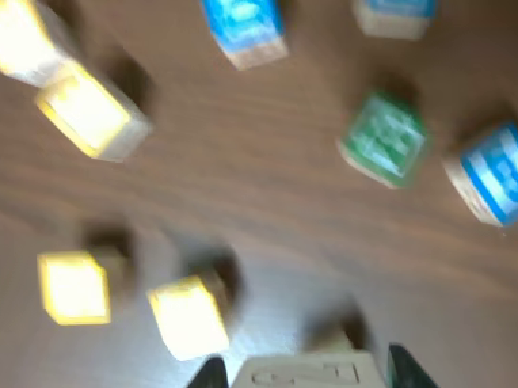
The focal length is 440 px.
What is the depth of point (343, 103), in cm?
23.6
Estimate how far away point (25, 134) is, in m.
0.25
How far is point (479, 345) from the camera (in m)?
0.24
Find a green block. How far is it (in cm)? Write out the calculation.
Pixel: (383, 144)
Edge pixels: (368, 174), (403, 105)
Size in the image = √((403 - 368)² + (174 - 105)²) = 77 px
Actual size ≈ 3.6 cm
Distance from the camera = focal length × actual size / size in the image = 440 × 3.6 / 77 = 20.6 cm
